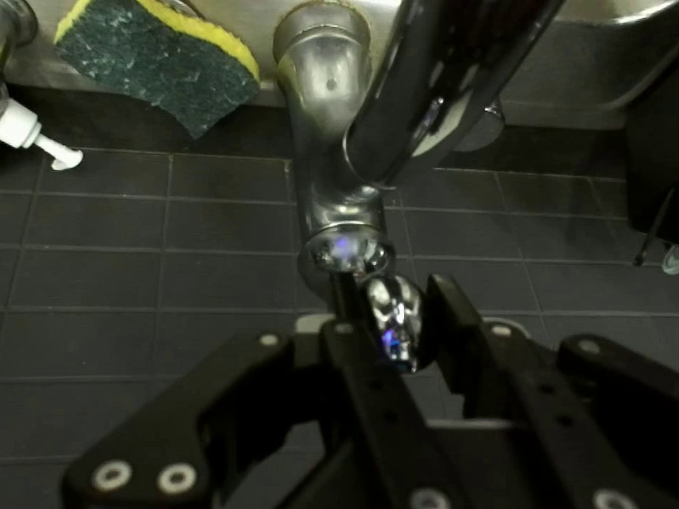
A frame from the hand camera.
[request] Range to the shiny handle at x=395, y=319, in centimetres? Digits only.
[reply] 15.6
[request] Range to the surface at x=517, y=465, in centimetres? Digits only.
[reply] 8.9
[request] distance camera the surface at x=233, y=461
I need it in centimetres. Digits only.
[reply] 10.5
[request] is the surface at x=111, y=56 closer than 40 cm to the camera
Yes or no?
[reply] Yes
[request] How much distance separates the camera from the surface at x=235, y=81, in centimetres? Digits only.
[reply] 32.3
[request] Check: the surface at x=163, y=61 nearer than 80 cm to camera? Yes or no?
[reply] Yes
